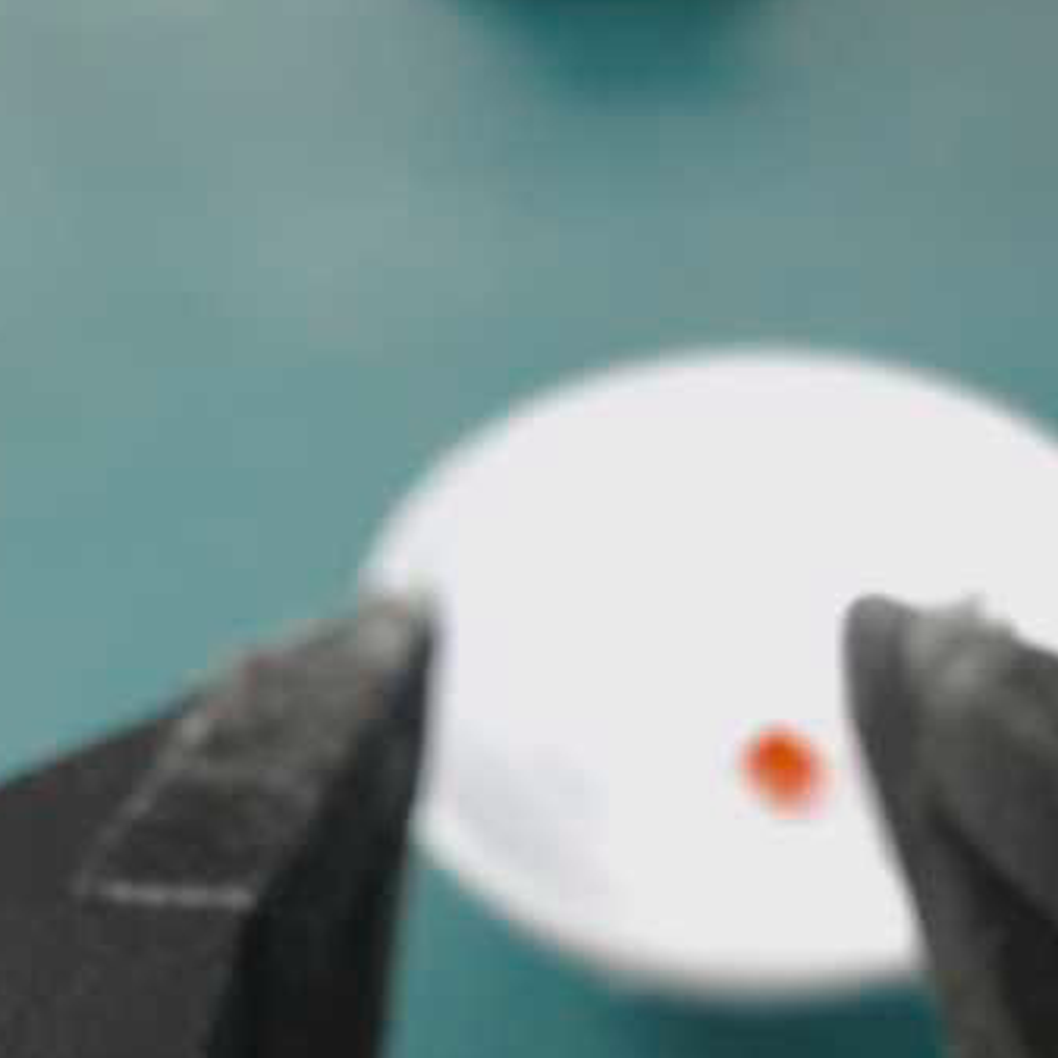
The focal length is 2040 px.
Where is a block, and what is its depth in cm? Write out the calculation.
Position in the image: (783, 764)
Endpoints: (753, 737), (811, 795)
Size in pixels = sqrt((811 - 753)^2 + (795 - 737)^2) = 82 px
Physical size: about 1.6 cm
Distance from the camera = focal length * physical size / size in pixels = 2040 * 1.6 / 82 = 39.8 cm
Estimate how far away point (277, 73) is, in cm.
66.0
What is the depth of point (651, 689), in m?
0.449
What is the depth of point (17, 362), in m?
0.569
